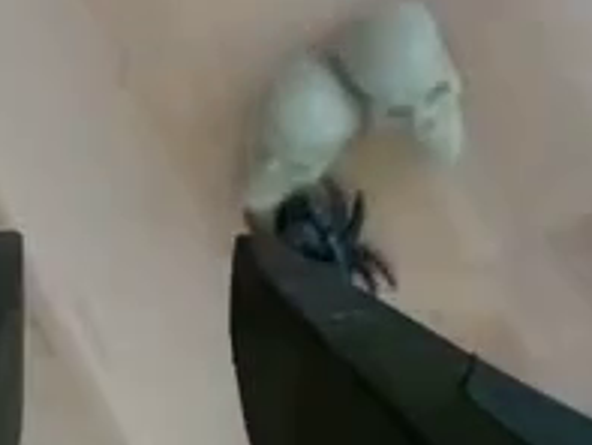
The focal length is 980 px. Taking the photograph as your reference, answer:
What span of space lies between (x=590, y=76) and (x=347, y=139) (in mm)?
48

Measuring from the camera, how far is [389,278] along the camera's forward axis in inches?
8.69

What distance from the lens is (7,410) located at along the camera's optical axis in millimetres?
84

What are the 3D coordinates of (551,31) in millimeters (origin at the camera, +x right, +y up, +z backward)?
(49, 38, -207)

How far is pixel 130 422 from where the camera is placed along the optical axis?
23.6 cm

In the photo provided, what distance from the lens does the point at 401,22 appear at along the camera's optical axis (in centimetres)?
20.5

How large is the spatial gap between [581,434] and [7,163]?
179 millimetres

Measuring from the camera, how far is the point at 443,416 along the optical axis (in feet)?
0.240

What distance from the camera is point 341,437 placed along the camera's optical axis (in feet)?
0.271

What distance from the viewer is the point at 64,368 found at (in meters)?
0.236

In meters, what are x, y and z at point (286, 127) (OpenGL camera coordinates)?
(-0.002, 0.019, -0.199)

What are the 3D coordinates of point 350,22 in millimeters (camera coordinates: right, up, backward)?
(11, 42, -211)

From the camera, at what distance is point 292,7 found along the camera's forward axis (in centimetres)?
21.2

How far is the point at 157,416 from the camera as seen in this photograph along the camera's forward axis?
23.5 cm
